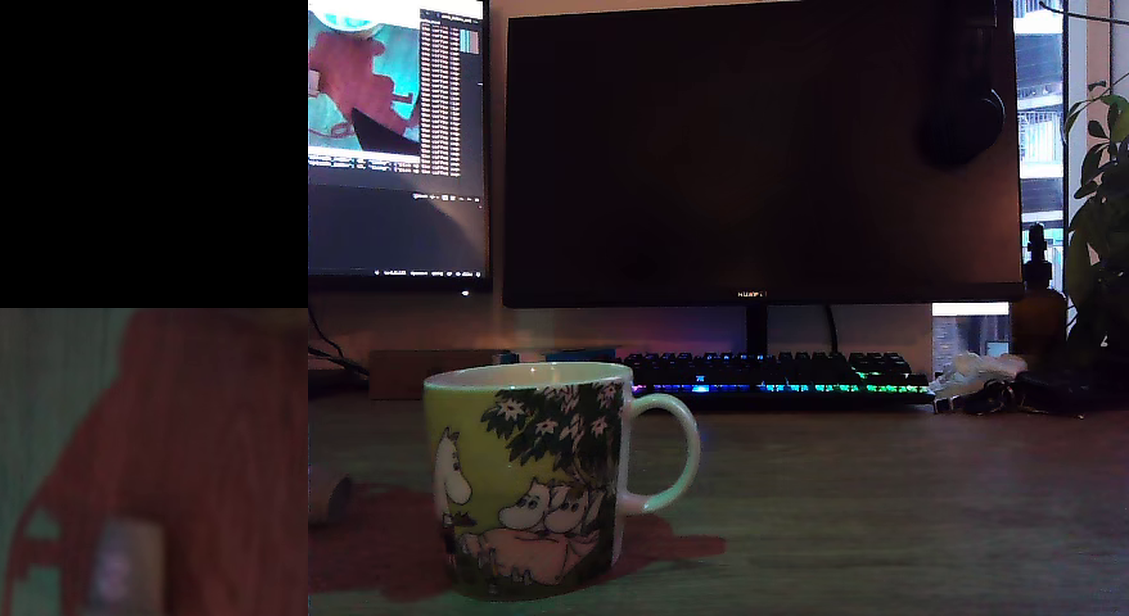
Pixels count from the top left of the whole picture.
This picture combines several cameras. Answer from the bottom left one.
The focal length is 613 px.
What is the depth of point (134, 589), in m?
0.237
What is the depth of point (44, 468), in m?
0.274
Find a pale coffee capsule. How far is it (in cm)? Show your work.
Position in the image: (122, 573)
Edge pixels: (93, 570), (164, 580)
Span in the image = sqrt((164 - 93)^2 + (580 - 570)^2) = 72 px
Real span ≈ 2.9 cm
Distance from the camera = focal length * real span / span in the image = 613 * 2.9 / 72 = 24.7 cm
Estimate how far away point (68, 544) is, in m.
0.275
